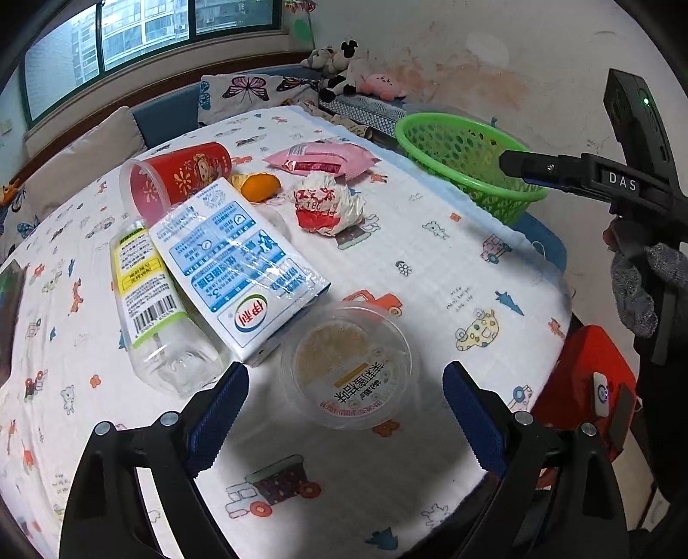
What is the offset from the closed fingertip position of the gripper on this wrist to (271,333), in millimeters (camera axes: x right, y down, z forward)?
(-36, -14, -2)

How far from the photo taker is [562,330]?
18.7 centimetres

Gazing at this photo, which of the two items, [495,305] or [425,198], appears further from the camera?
[425,198]

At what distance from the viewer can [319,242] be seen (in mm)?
226

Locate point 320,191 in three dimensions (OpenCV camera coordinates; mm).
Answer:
(-17, -78, 193)

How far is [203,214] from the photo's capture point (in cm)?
14.2

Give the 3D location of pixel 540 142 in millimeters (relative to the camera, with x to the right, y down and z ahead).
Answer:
(733, -556, 656)

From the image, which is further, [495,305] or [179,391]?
[495,305]

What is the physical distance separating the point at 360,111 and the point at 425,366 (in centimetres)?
124.0

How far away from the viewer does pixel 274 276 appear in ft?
0.459

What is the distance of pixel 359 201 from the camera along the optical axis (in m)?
0.218

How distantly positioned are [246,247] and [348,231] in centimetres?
11.5

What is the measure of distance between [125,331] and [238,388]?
0.080 m

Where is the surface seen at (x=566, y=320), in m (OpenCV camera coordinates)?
(0.224, 0.027, 0.194)

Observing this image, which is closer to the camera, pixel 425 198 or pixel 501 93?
pixel 425 198

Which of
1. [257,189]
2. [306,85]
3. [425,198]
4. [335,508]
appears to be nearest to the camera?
[335,508]

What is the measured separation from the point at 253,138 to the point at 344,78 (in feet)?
3.412

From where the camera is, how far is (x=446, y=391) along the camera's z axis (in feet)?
0.338

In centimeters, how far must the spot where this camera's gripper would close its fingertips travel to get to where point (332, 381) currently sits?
1.3

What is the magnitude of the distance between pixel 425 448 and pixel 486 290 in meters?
0.141

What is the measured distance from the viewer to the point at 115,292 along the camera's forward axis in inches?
4.95

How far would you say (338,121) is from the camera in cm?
99.1

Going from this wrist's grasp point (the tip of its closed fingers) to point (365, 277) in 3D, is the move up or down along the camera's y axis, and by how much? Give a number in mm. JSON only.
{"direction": "up", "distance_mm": 46}

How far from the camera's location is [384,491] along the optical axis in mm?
117

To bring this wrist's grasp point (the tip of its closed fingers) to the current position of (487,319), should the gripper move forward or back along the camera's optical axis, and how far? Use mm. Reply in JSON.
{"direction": "forward", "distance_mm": 58}

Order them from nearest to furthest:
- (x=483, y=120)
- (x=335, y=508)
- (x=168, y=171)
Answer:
(x=335, y=508), (x=168, y=171), (x=483, y=120)

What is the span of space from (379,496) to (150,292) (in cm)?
17.3
